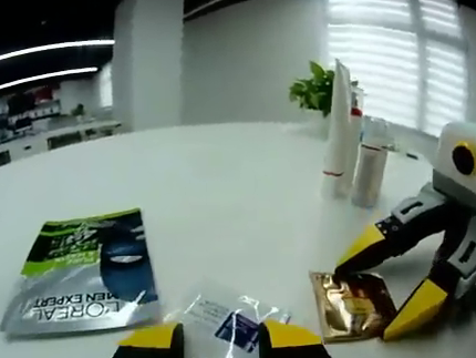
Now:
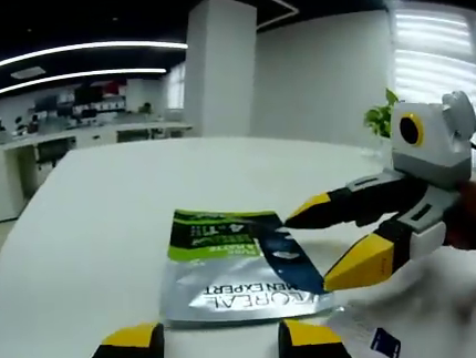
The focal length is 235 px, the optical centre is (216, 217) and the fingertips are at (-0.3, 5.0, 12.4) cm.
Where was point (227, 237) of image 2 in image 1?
[76, 246]
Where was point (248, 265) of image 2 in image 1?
[81, 274]
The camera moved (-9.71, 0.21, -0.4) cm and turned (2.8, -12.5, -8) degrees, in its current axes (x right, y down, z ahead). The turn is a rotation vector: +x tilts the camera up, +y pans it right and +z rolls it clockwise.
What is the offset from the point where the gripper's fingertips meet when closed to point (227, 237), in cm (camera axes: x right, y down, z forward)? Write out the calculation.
In image 1: (76, 246)
Lens distortion: too large to triangulate
Depth by eye ≈ 21.2 cm
Right of the camera = (x − centre x) × depth ÷ focal length = (227 − 216) × 21.2 ÷ 235 = 1.0 cm
Down from the camera = (y − centre y) × depth ÷ focal length = (237 − 217) × 21.2 ÷ 235 = 1.8 cm
From the fingertips = (right, down, depth) − fingertips = (1.0, 1.8, 21.2) − (-0.3, 5.0, 12.4) = (1.3, -3.2, 8.8) cm
Is that point where the fingertips would close? no
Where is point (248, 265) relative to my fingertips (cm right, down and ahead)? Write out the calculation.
In image 1: (81, 274)
Lens distortion: too large to triangulate
Depth by eye ≈ 17.5 cm
Right of the camera = (x − centre x) × depth ÷ focal length = (248 − 216) × 17.5 ÷ 235 = 2.4 cm
Down from the camera = (y − centre y) × depth ÷ focal length = (265 − 217) × 17.5 ÷ 235 = 3.6 cm
From the fingertips = (right, down, depth) − fingertips = (2.4, 3.6, 17.5) − (-0.3, 5.0, 12.4) = (2.7, -1.4, 5.1) cm
Is that point where the fingertips would close? no
